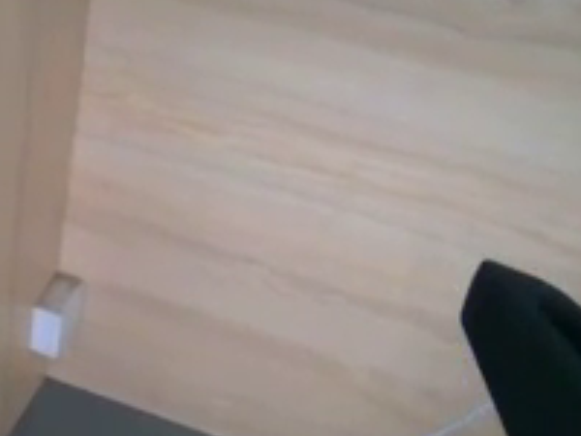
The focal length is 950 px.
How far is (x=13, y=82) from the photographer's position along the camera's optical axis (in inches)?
36.61

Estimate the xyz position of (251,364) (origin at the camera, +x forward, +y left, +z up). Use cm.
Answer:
(133.9, 5.5, -20.1)

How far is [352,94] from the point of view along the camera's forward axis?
1116 millimetres

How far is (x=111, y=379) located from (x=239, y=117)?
1.554ft

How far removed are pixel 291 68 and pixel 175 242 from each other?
0.920 ft

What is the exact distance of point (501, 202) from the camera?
115.7cm

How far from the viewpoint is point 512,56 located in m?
1.07

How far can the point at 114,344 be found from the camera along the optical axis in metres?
1.36

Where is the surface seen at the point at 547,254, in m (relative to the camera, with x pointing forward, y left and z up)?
(1.184, -0.272, -0.046)

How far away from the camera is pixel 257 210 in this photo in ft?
3.97

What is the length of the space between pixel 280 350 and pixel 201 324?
0.357 feet

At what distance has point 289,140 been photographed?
1.16m

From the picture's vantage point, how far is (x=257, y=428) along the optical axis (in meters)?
1.40

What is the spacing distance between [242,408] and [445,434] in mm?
268

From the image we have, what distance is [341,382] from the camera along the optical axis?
4.353 ft

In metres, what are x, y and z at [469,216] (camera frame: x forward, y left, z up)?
(1.173, -0.189, -0.003)
